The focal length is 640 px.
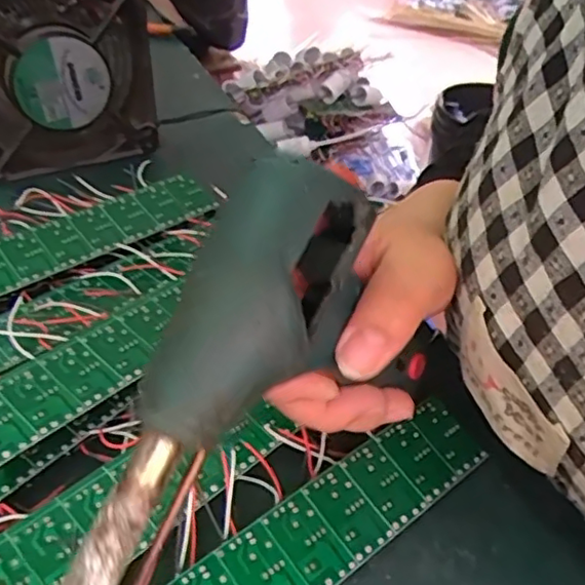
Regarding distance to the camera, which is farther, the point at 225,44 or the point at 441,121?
the point at 441,121

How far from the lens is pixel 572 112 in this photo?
0.20 metres

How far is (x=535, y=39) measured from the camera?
0.23m

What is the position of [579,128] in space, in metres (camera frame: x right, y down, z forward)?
(0.089, -0.050, 0.197)

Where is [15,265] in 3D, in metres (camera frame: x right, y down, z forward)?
(-0.143, -0.014, 0.330)

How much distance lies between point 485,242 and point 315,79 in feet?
2.38

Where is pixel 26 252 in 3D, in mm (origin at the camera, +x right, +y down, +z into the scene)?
(-141, -21, 338)

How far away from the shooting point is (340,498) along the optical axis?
24.6 cm

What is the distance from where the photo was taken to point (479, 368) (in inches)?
8.77

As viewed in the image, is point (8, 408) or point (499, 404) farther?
point (8, 408)

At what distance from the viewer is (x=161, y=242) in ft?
1.18

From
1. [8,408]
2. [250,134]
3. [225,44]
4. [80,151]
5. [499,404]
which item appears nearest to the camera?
[499,404]

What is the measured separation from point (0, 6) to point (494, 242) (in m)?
0.32

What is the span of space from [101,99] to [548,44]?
30.5 cm

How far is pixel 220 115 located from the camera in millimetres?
519

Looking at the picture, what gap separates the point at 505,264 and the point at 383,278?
0.04m

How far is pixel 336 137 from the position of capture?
3.004ft

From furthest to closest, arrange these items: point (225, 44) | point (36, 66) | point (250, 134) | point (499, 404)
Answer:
point (225, 44) → point (250, 134) → point (36, 66) → point (499, 404)

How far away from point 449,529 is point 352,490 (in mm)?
44

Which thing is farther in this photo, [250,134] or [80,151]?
[250,134]

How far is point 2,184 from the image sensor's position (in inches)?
17.04

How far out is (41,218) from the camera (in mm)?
364

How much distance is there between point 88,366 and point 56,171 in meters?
0.22
